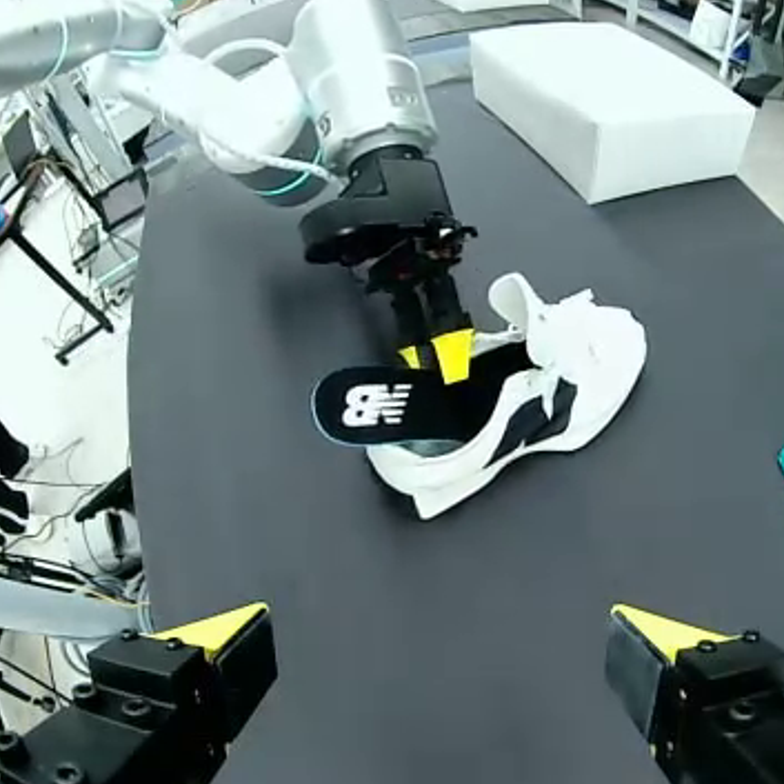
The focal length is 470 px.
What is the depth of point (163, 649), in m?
0.07
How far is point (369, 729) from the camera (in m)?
0.36
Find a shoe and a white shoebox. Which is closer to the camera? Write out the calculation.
Shoe: pixel (574, 336), depth ≈ 37.7 cm
White shoebox: pixel (614, 109), depth ≈ 42.6 cm
Depths: 37.7 < 42.6
Answer: shoe
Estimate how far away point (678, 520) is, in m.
0.40
